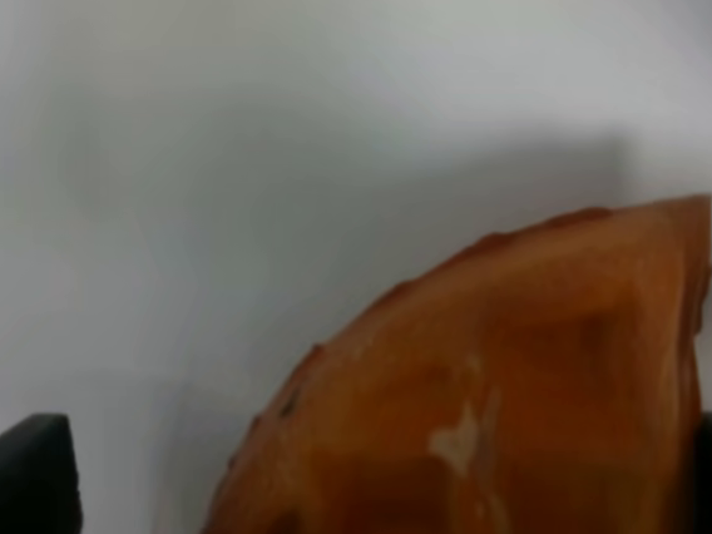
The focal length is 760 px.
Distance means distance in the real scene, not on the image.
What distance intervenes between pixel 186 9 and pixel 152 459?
0.076 m

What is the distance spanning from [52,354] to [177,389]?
0.078 ft

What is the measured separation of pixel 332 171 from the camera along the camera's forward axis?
0.387 feet

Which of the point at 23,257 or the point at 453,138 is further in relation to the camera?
the point at 23,257

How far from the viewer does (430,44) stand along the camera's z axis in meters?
0.113

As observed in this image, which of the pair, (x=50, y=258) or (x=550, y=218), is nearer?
(x=550, y=218)

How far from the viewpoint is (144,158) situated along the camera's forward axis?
125mm

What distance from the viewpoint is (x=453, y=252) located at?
0.117 metres

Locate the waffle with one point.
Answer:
(510, 394)

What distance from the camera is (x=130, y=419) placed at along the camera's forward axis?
13.5 cm

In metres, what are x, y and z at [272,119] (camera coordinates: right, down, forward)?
(-0.013, -0.023, 0.119)

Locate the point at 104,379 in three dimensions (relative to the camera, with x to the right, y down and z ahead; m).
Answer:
(-0.044, 0.020, 0.135)

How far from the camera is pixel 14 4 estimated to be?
127 mm

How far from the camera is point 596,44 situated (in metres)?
0.109

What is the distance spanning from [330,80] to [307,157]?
0.012 meters

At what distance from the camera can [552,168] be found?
0.111 metres

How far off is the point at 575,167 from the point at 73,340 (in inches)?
3.50
